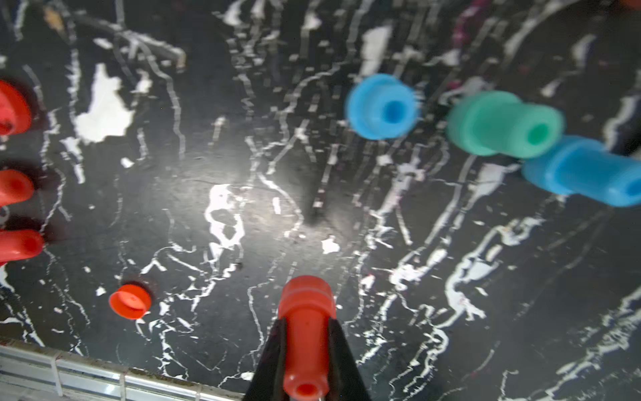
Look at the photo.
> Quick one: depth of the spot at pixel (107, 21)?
About 10.5 centimetres.
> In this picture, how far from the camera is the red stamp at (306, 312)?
About 8.7 centimetres.
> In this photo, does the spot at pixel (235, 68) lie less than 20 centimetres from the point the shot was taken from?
Yes.
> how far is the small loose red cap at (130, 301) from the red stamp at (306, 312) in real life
About 16.3 centimetres.
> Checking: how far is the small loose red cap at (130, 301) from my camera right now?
About 17.1 centimetres.
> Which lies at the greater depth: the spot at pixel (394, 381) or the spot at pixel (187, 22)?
The spot at pixel (394, 381).
